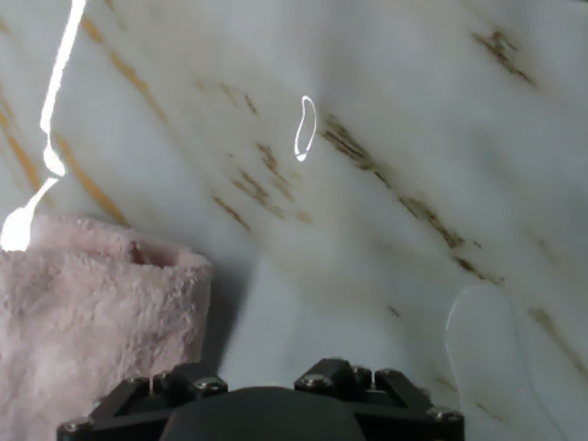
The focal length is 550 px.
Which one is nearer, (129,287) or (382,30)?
(129,287)

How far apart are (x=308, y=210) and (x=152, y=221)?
9.0 centimetres

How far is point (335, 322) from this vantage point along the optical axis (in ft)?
1.003

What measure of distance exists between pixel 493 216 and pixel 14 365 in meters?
0.259

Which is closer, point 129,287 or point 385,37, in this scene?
point 129,287

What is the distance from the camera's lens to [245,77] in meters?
0.315

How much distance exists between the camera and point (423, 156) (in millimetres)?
306

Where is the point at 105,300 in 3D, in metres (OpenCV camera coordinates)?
(-0.092, 0.039, 0.268)

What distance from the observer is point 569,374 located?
0.297m

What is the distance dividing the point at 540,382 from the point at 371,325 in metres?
0.091

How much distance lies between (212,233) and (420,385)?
14.0 centimetres

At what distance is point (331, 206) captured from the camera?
1.011 feet

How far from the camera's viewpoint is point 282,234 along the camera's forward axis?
310mm

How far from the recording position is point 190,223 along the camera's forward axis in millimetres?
314

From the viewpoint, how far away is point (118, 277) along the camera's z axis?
0.267m

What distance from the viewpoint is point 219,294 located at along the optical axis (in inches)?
12.24

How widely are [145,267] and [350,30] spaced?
0.565 feet

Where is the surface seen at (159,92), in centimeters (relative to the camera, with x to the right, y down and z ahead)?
(-7.8, -7.4, 31.8)

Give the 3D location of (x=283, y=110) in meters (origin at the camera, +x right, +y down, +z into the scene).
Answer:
(-0.006, -0.062, 0.312)

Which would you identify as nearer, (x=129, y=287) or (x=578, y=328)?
(x=129, y=287)

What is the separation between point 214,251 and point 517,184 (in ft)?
0.553
